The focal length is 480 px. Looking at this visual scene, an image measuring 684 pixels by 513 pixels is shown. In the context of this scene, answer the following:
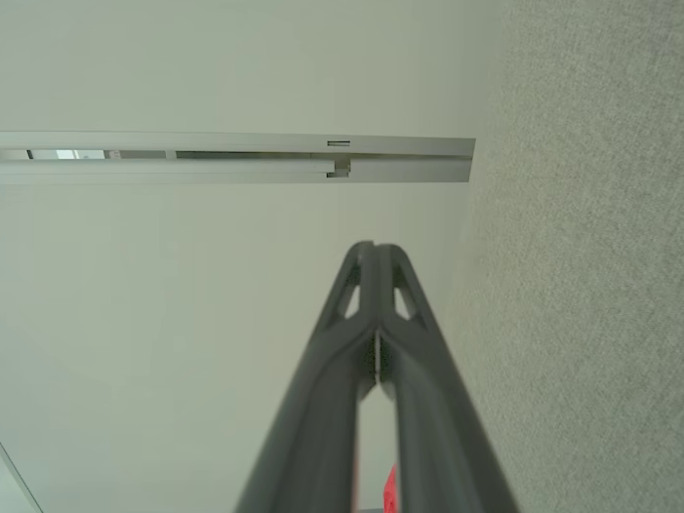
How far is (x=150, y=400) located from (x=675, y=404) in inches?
31.87

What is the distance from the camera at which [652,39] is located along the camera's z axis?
0.17m

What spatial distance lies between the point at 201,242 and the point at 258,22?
0.992 feet

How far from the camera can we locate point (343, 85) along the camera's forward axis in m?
0.56

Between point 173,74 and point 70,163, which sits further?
point 70,163

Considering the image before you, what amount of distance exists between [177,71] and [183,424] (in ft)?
1.97

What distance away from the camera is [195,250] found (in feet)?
2.22

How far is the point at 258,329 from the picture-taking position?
75.7cm

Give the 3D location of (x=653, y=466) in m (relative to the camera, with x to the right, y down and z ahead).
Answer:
(0.122, 0.082, 0.188)

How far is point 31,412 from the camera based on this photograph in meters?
0.85

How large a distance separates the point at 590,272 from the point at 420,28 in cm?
41.8

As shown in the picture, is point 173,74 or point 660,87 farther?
point 173,74

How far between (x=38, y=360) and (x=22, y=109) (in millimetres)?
415

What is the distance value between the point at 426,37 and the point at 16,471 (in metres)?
1.04

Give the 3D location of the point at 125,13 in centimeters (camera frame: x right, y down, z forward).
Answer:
(-23.1, -26.0, 49.7)

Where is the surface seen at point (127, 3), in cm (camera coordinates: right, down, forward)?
(-22.7, -26.8, 49.2)

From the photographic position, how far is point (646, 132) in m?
0.18

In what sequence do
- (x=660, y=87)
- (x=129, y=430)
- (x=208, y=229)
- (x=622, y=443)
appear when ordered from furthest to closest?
1. (x=129, y=430)
2. (x=208, y=229)
3. (x=622, y=443)
4. (x=660, y=87)

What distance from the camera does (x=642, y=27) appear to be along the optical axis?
17.9 cm

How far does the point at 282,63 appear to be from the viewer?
1.756 feet

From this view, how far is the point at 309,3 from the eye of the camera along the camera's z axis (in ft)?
1.65

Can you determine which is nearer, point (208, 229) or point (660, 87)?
point (660, 87)

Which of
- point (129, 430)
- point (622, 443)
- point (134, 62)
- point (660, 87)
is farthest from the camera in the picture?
point (129, 430)
